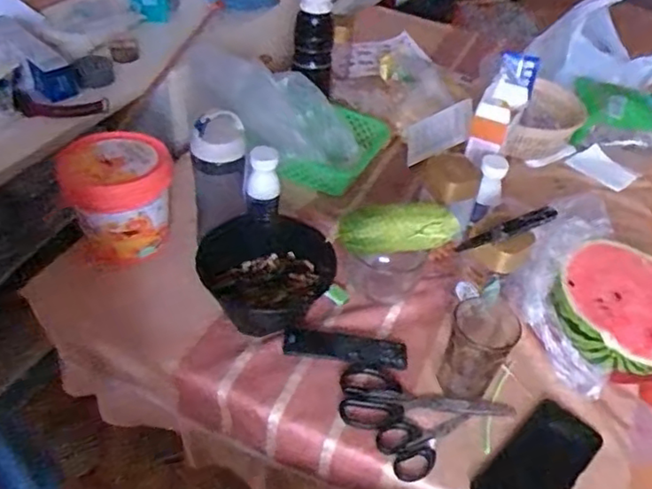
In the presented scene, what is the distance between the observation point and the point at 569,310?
2.207ft

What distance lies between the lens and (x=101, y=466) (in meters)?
1.040

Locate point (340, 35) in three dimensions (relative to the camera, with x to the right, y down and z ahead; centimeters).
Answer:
(2.7, -38.7, 111.6)

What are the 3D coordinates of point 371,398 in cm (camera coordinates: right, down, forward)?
(5.1, 17.3, 67.9)

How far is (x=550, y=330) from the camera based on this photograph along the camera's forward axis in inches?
27.50

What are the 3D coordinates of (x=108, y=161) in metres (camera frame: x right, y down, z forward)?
(-0.271, -0.103, 0.750)

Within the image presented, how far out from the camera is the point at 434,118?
1040mm

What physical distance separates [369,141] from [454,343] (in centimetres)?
41.9

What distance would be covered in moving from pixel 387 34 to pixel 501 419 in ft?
3.343

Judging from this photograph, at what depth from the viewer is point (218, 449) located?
29.99 inches

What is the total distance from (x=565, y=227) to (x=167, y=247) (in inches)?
20.61

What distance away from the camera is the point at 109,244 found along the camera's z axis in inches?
30.32

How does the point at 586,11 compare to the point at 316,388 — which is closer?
the point at 316,388

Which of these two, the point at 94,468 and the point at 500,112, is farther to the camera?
the point at 94,468

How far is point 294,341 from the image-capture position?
714 millimetres

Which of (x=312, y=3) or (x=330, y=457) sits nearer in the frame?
(x=330, y=457)

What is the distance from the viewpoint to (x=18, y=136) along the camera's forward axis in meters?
0.796

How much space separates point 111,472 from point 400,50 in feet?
3.198

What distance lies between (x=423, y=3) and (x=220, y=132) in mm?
1780

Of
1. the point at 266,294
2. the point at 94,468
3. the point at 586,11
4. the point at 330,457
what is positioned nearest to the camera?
the point at 330,457

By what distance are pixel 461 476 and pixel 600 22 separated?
99.5cm

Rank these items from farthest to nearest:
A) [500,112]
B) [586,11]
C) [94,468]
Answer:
[586,11]
[94,468]
[500,112]

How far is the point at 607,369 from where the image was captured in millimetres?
686
